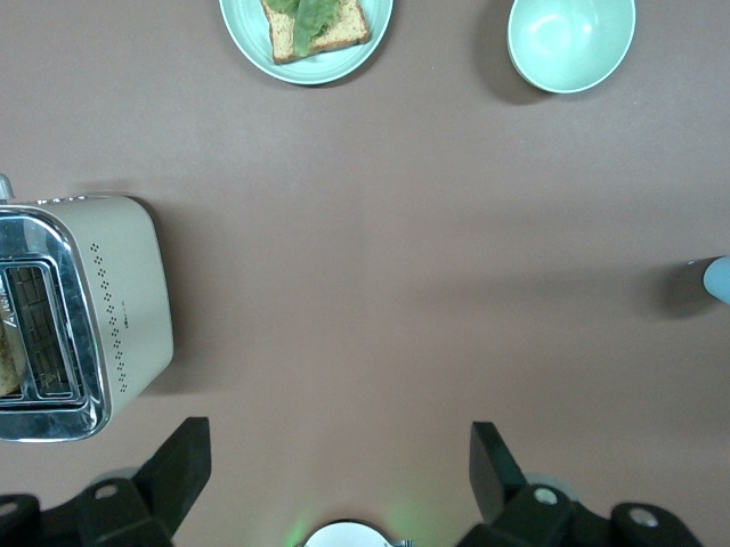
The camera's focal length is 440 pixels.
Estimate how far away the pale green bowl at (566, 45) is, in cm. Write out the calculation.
Physical span ≈ 13.1 cm
Edges: (508, 46), (629, 46)
Span in pixels = 629 - 508 = 121 px
Depth = focal length * physical span / span in pixels = 440 * 13.1 / 121 = 47.6 cm
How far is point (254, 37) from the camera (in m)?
0.518
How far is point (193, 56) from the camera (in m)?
0.534
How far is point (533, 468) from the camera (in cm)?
67.0
